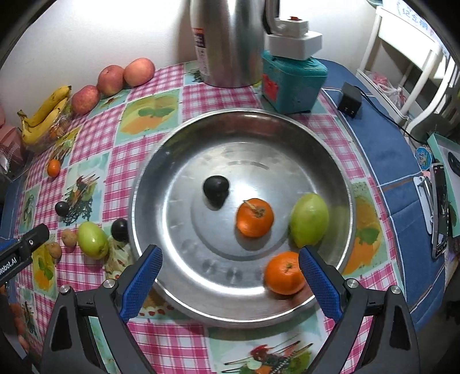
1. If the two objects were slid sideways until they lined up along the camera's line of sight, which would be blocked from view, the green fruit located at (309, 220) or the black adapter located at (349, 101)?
the black adapter
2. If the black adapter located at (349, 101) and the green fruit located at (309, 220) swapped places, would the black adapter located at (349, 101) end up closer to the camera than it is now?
yes
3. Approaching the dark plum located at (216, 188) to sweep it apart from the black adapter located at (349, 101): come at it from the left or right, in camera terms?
right
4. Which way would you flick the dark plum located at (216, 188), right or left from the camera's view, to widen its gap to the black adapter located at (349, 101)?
left
